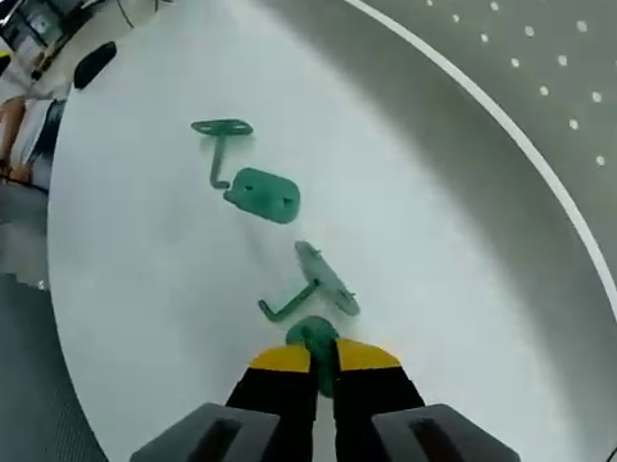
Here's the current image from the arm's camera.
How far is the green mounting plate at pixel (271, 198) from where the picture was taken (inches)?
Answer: 5.9
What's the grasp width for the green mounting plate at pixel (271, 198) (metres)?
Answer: 0.024
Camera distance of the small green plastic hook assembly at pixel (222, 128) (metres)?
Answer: 0.169
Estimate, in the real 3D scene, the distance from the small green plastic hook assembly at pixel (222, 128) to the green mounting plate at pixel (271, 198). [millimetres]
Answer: 65
